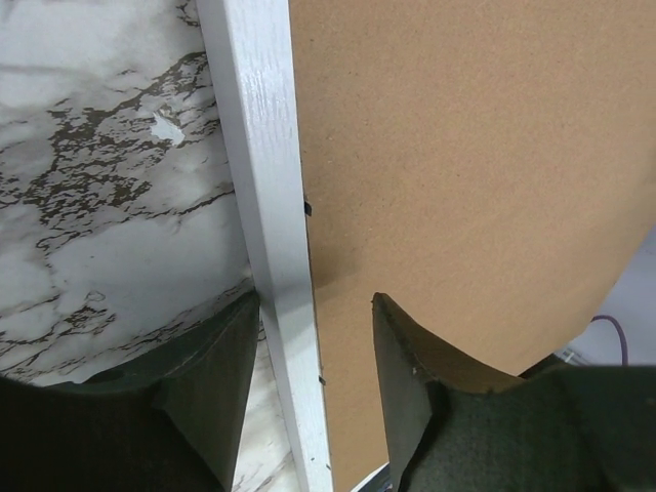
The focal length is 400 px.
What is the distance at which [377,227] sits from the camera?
6.30 inches

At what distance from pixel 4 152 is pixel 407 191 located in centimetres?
12.5

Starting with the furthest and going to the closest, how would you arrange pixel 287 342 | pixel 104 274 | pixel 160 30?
pixel 287 342 > pixel 104 274 > pixel 160 30

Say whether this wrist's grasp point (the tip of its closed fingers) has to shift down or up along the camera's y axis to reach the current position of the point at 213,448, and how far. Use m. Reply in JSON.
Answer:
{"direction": "down", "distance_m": 0.027}

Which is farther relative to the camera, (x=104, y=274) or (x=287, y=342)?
(x=287, y=342)

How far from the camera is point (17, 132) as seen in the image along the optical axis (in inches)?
3.17

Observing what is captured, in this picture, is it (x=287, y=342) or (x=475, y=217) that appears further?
(x=475, y=217)

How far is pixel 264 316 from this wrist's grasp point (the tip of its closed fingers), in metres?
0.020

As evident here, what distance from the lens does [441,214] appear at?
0.589 ft

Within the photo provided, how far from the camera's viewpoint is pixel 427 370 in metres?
0.077

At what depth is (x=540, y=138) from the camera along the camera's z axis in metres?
0.195

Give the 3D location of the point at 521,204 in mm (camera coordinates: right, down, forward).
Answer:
(103, -25, 216)

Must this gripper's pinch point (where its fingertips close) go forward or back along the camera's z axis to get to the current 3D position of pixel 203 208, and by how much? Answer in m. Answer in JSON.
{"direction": "back", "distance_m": 0.032}

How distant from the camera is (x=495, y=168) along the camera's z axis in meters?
0.185

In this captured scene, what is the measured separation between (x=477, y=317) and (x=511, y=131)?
5.02 inches

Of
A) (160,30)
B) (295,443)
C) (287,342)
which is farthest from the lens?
(295,443)

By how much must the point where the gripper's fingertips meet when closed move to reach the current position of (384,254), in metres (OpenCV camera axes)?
(0.030, -0.017, 0.023)

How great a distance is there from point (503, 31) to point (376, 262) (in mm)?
99

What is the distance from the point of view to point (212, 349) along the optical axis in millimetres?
93

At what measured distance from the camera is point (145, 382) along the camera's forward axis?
68 mm

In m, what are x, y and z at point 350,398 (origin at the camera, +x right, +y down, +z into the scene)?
(0.010, 0.083, 0.226)

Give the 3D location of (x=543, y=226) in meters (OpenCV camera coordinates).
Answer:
(0.130, -0.015, 0.244)

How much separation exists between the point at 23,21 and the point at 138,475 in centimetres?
8.2

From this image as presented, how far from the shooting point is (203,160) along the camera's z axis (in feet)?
0.358

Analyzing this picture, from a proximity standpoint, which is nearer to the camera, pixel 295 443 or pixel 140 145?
pixel 140 145

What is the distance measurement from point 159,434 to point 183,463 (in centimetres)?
1.5
